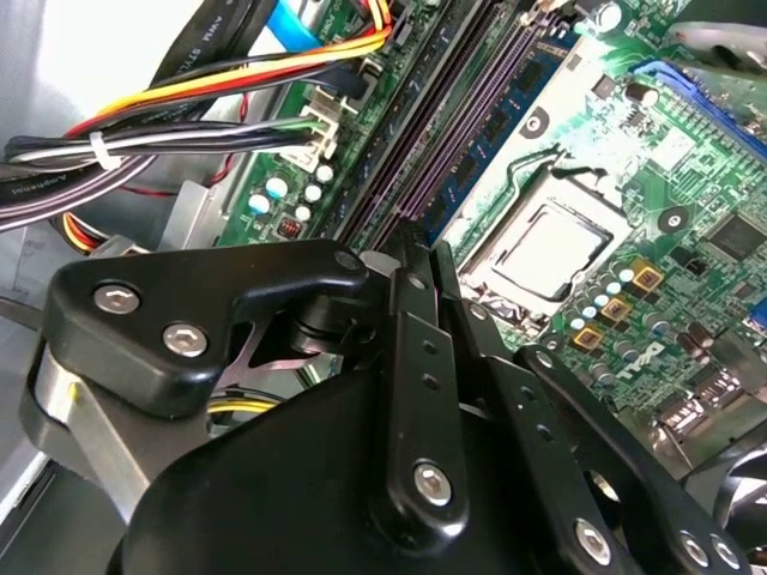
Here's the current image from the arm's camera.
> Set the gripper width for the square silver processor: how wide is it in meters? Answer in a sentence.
The square silver processor measures 0.055 meters across.
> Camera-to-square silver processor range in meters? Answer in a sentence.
The square silver processor lies at roughly 0.188 meters from the camera.
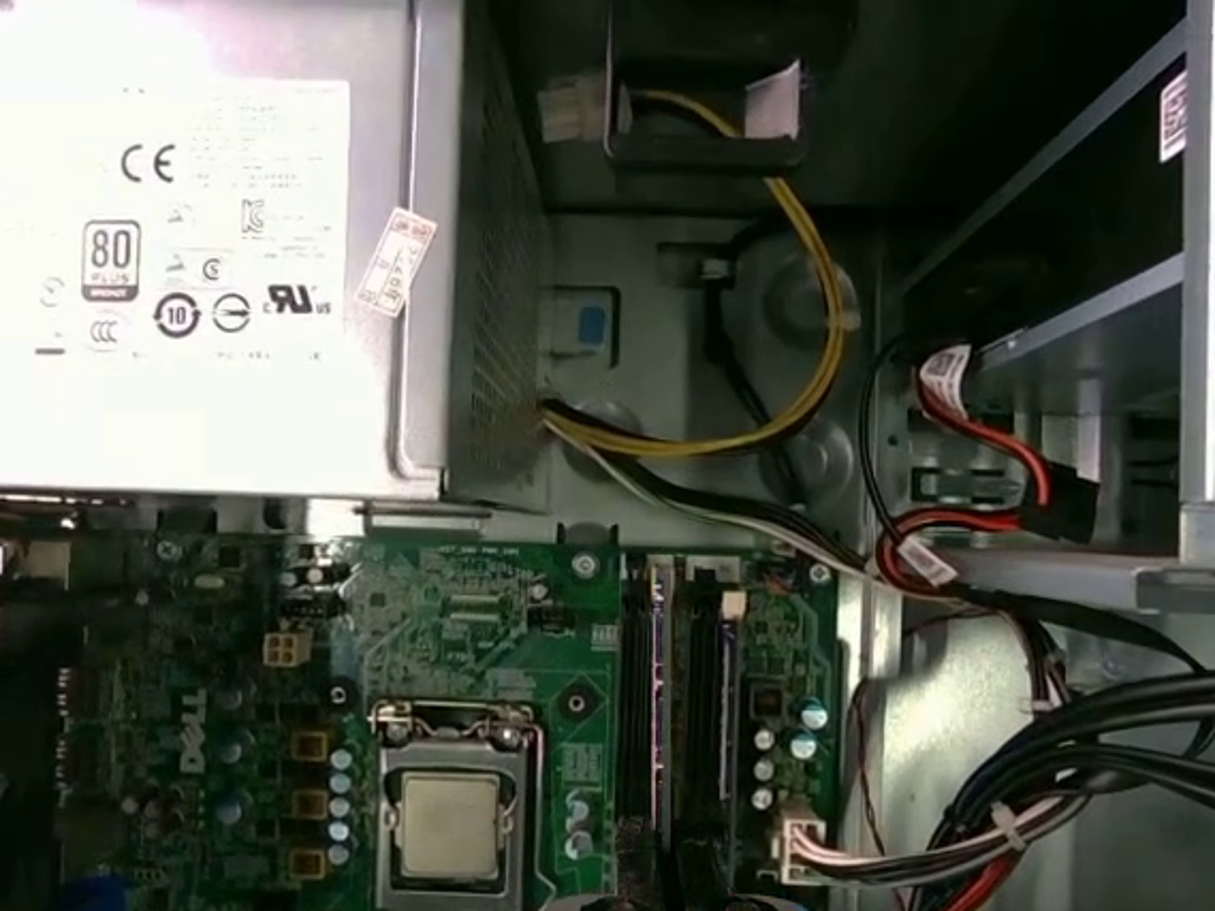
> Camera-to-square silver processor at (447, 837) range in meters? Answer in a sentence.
The square silver processor at (447, 837) lies at roughly 0.258 meters from the camera.
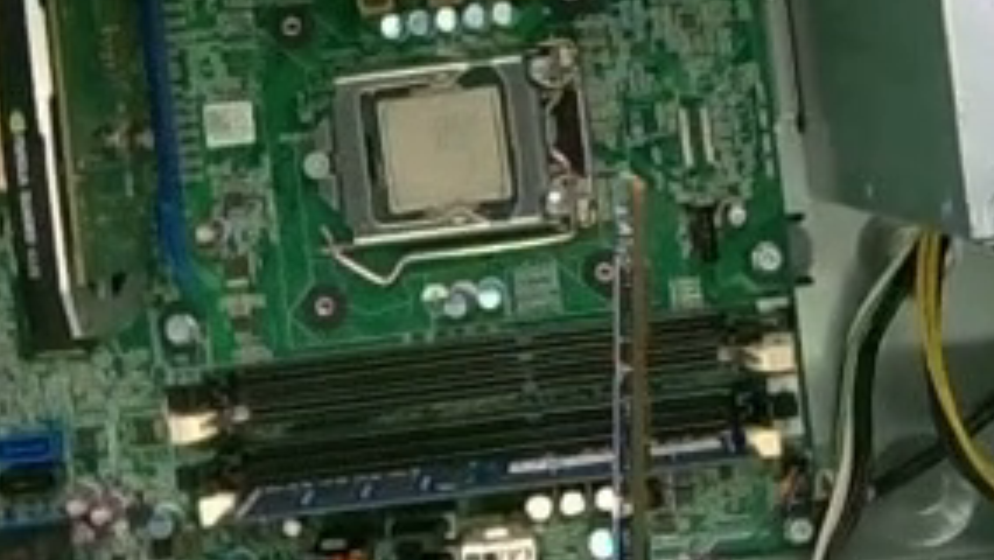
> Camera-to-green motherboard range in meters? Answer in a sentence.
The green motherboard lies at roughly 0.370 meters from the camera.
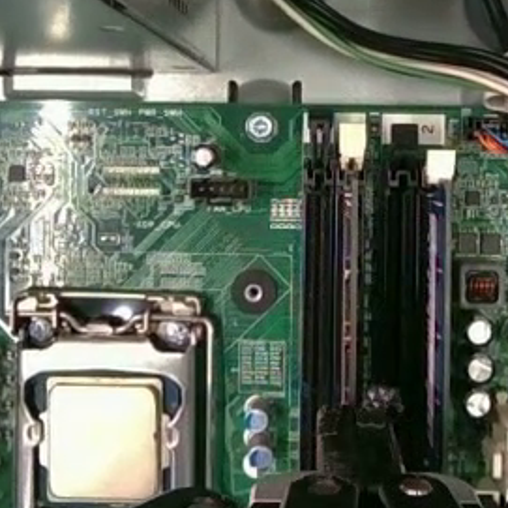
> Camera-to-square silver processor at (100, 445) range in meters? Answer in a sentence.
The square silver processor at (100, 445) lies at roughly 0.189 meters from the camera.
